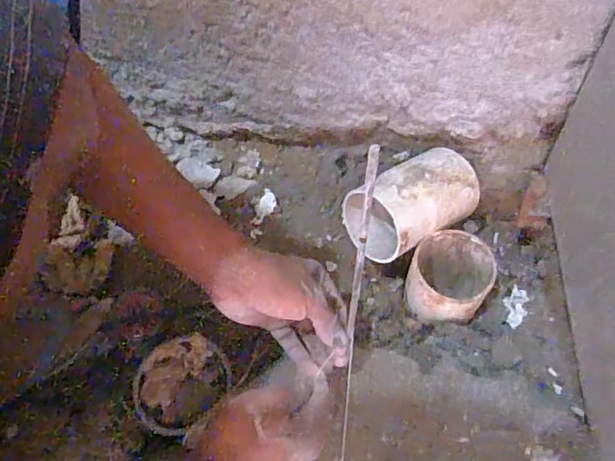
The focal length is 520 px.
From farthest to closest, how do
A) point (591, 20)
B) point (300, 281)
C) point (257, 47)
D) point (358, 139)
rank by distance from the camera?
1. point (358, 139)
2. point (257, 47)
3. point (591, 20)
4. point (300, 281)

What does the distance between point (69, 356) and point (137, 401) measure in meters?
0.084

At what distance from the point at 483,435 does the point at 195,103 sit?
0.481m

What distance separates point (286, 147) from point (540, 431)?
0.428m

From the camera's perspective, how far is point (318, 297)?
0.424 meters

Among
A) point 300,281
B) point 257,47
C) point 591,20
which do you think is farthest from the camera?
point 257,47

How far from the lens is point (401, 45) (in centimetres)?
52.8

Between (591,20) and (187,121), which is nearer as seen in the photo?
(591,20)

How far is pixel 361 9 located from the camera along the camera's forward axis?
0.497 meters

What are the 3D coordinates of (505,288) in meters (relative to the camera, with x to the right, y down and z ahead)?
(0.239, 0.070, 0.629)

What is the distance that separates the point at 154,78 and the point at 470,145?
0.391 metres

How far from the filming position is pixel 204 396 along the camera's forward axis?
51.9cm

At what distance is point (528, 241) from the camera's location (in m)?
0.630

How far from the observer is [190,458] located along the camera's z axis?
48.6 cm

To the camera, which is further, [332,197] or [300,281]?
[332,197]

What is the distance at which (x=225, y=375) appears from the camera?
53.0cm

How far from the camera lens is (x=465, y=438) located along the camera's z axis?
0.481 meters

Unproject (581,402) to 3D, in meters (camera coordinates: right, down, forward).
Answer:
(0.262, 0.165, 0.499)

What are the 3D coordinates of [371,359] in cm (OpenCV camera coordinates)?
(6.4, 12.9, 52.1)

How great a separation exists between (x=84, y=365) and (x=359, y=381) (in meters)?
0.276

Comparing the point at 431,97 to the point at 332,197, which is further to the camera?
the point at 332,197

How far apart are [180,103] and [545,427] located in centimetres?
52.8

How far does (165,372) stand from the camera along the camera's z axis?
0.529m
